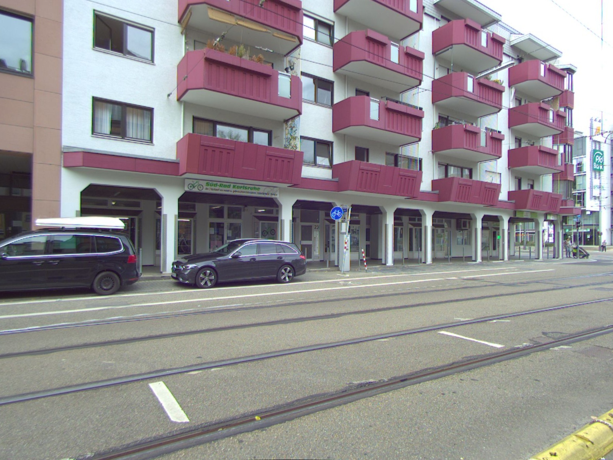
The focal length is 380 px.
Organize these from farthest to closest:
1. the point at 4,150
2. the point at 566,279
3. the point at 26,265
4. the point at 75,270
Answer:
the point at 566,279
the point at 4,150
the point at 75,270
the point at 26,265

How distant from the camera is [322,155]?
19.5 meters

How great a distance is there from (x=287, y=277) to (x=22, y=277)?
7545 mm

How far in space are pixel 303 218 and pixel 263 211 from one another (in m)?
3.65

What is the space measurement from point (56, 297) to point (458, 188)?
19621 mm

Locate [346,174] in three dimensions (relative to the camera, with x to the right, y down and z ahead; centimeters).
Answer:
(176, -235, 1688)

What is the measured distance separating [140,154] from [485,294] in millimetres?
11255

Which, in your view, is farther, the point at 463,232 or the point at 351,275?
the point at 463,232

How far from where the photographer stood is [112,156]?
1203 centimetres

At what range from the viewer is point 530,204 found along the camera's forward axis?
26334mm

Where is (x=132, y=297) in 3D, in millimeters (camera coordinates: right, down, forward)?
(-4195, 1571, 8935)

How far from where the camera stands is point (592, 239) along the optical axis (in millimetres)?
77988

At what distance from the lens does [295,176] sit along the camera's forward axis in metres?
15.2

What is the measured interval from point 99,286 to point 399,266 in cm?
1351

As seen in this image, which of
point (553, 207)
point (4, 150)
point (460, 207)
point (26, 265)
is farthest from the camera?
point (553, 207)

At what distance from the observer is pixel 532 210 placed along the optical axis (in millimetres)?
28836

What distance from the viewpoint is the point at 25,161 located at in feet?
41.3

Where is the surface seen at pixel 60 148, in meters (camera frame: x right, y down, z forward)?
(-7.76, -2.48, 11.61)

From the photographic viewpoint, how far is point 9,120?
1087cm

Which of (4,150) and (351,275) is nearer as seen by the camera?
(4,150)

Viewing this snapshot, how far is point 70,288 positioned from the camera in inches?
403

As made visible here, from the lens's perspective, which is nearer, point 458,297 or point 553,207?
point 458,297

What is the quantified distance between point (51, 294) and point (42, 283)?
36 centimetres
